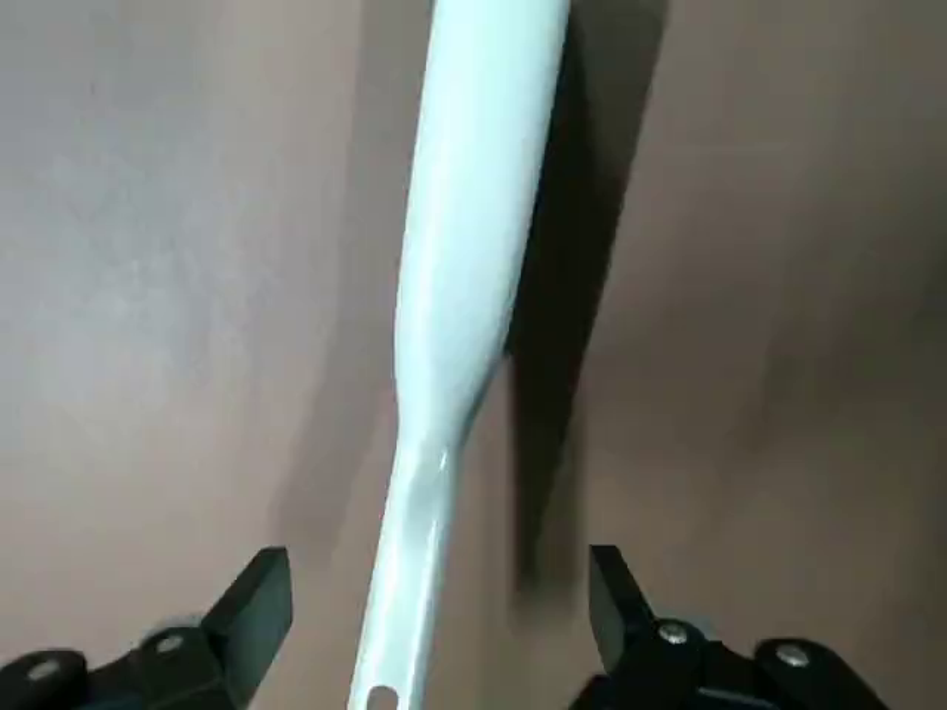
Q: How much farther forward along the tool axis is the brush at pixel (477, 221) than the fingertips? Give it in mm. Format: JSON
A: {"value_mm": 24}
